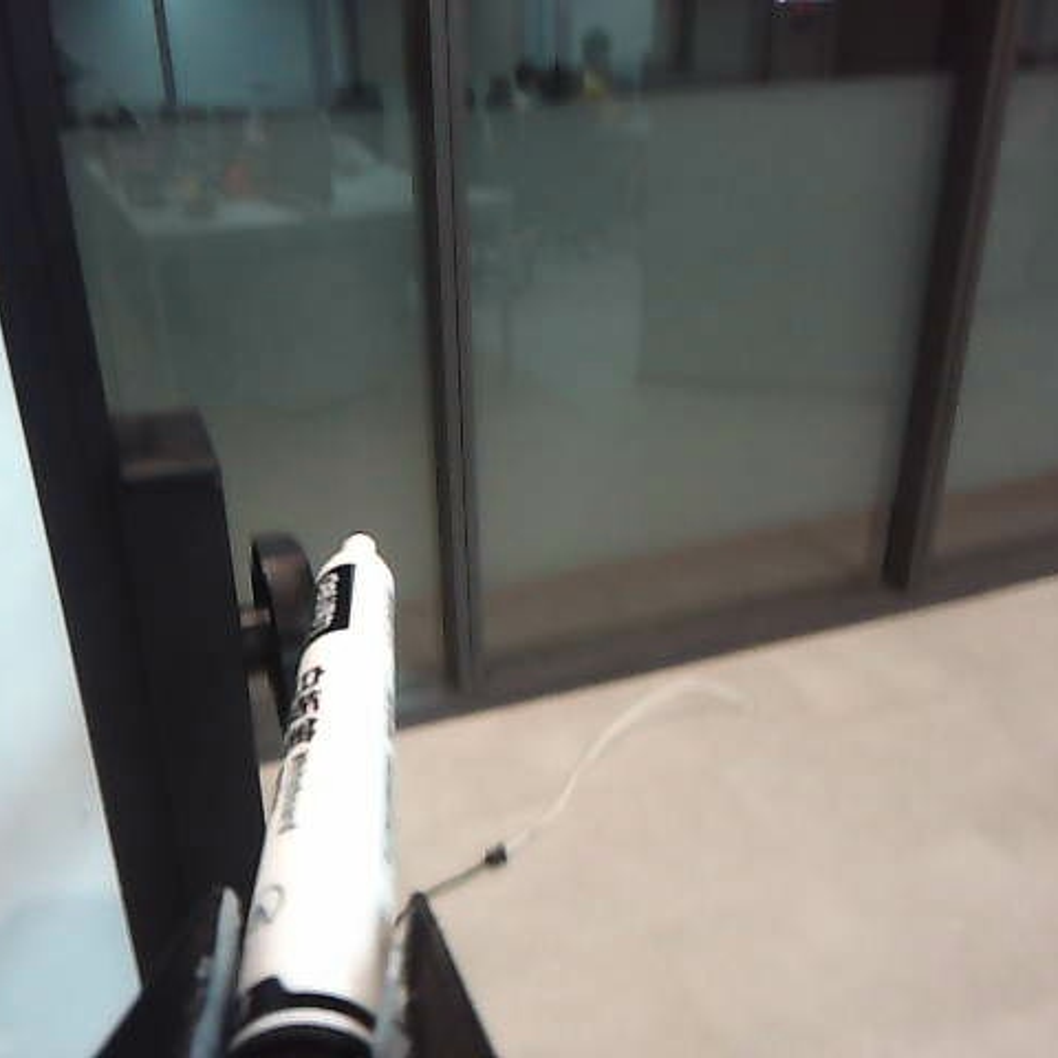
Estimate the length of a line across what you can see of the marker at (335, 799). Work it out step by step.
Physical size ≈ 1.4 cm
Opposite edges: (276, 791), (389, 808)
Apparent size = √((389 - 276)² + (808 - 791)²) = 114 px
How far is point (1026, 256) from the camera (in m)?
1.907
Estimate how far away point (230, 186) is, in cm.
144.4
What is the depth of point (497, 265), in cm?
161.5
